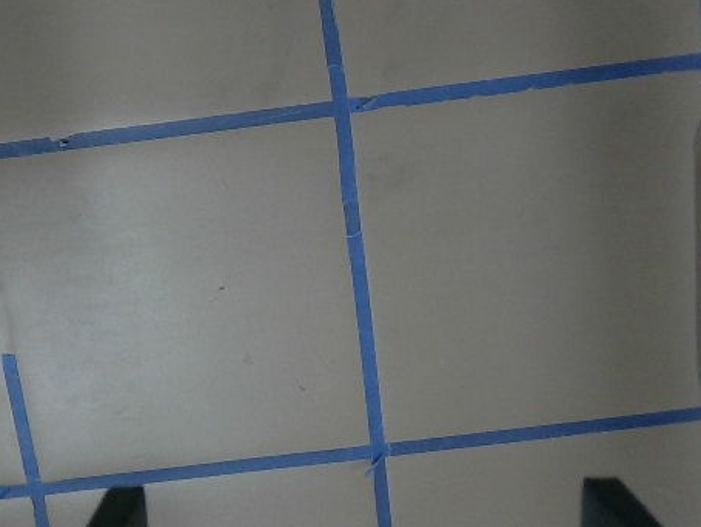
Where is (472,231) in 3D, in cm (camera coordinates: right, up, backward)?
(8.1, 2.1, -48.1)

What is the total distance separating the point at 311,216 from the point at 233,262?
0.203ft

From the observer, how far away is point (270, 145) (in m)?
0.46

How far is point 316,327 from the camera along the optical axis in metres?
0.49

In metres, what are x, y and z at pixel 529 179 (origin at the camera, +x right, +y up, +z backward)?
(0.118, 0.056, -0.476)

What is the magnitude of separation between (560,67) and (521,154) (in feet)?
0.20

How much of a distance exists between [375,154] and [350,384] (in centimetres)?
16.0

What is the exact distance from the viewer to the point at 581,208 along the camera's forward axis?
48.2cm

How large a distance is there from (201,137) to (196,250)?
75mm

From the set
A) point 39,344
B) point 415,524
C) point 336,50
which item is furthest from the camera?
point 415,524

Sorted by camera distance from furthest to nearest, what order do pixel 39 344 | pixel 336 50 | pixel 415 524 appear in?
pixel 415 524
pixel 39 344
pixel 336 50

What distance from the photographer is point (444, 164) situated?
0.47 metres

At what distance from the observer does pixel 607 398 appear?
511 millimetres

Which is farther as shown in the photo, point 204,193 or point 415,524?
point 415,524

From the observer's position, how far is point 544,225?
0.48 meters

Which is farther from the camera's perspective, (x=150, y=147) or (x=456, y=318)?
(x=456, y=318)

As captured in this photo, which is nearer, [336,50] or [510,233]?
[336,50]

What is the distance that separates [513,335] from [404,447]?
0.11m

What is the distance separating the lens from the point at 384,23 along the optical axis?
0.45 metres

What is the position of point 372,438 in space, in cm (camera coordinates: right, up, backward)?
(1.5, -12.3, -50.9)

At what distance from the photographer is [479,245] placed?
0.48m

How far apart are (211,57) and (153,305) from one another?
0.17 meters

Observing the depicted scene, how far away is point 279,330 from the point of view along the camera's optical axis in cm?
48.9
